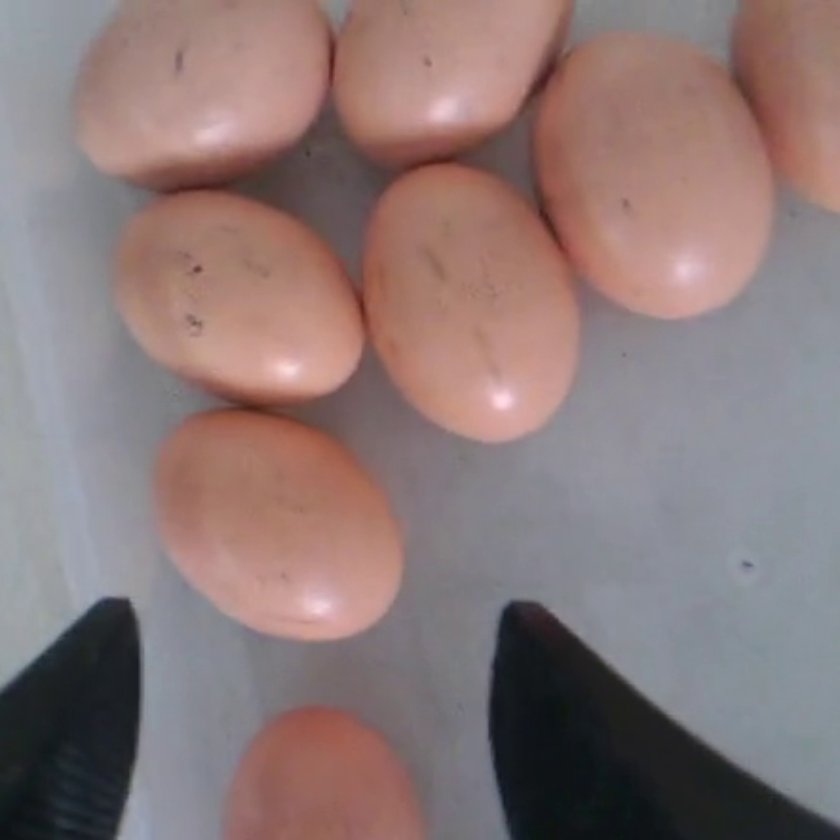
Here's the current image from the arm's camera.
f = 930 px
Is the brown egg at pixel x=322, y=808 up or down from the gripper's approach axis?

down

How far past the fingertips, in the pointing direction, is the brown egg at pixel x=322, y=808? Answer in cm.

around 4.2 centimetres

